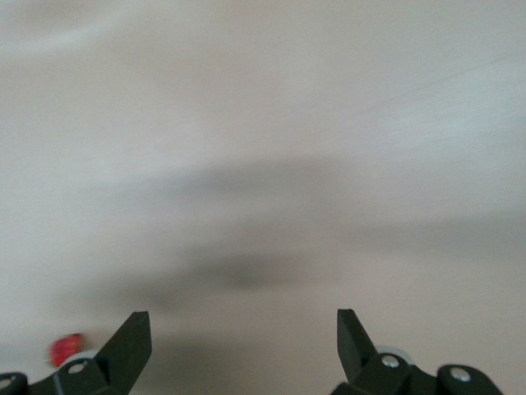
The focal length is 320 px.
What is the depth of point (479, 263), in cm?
26.5
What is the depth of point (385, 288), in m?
0.285
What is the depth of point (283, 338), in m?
0.315
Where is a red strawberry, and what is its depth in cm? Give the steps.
Location: (66, 346)
Edges: (49, 359), (81, 336)
Span in the image = √((81 − 49)² + (359 − 336)²) = 39 px
Actual span ≈ 4.9 cm
Depth = focal length × actual span / span in the image = 320 × 4.9 / 39 = 40.2 cm
